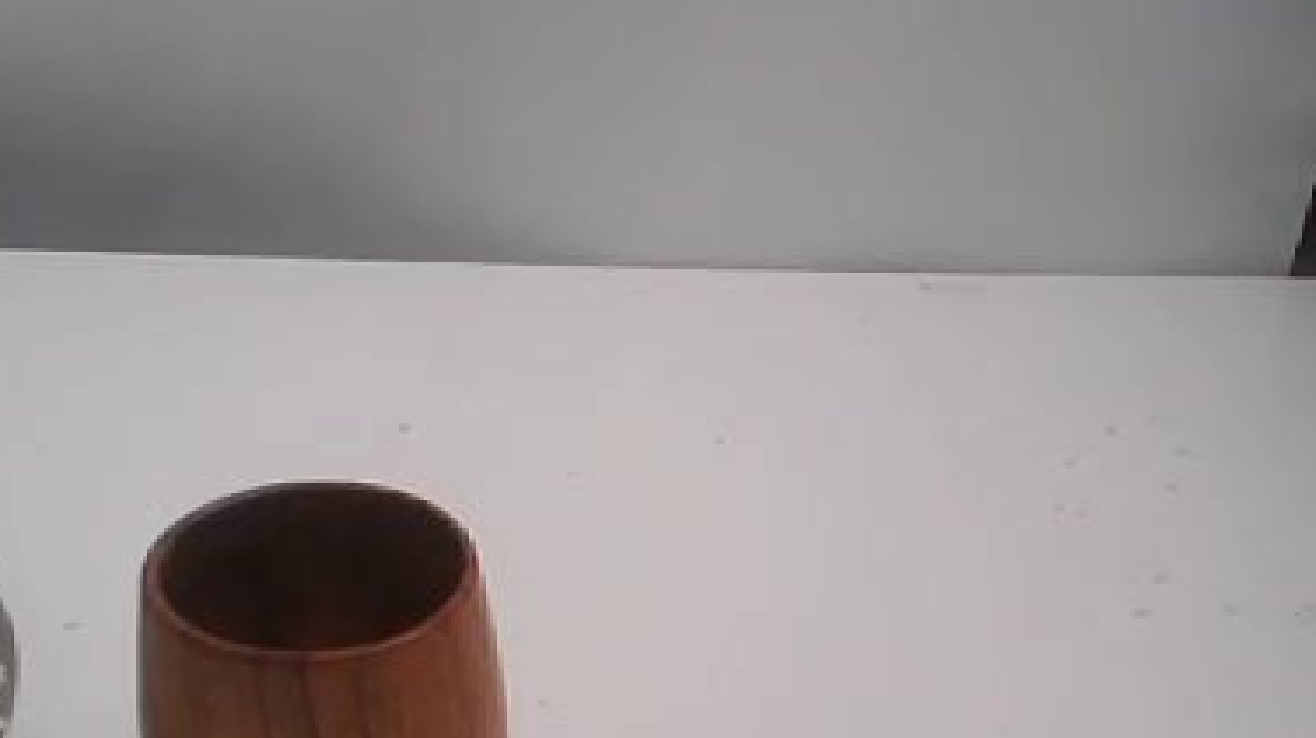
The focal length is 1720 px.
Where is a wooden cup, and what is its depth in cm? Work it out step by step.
Pixel: (323, 687)
Opposite edges: (141, 704), (502, 704)
Size in the image = 502 - 141 = 361 px
Physical size: about 7.1 cm
Distance = focal length * physical size / size in the image = 1720 * 7.1 / 361 = 33.8 cm
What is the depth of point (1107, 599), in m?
0.498
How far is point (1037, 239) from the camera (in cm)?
71.3
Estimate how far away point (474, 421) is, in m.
0.576
